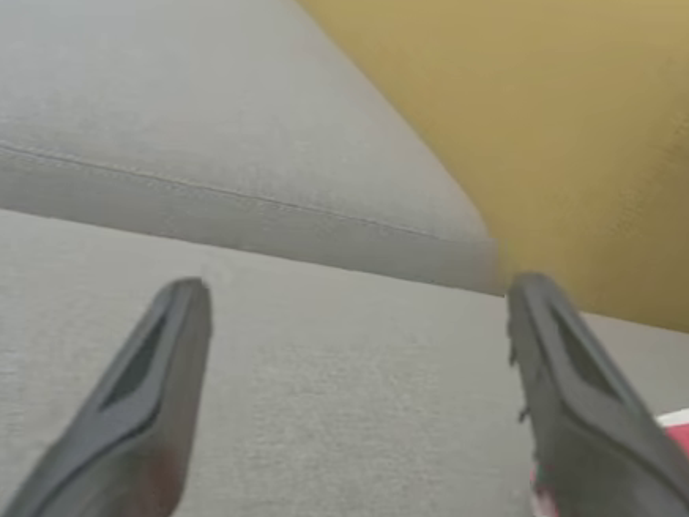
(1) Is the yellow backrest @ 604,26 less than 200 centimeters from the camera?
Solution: yes
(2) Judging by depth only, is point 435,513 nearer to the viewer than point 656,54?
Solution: yes
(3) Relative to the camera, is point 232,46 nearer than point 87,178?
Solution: no
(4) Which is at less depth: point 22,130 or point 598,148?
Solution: point 22,130
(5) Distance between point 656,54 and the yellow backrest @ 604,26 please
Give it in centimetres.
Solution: 7.7 centimeters
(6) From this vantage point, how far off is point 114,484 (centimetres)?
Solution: 7.3 centimeters
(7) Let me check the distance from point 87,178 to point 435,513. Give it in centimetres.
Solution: 36.1 centimeters
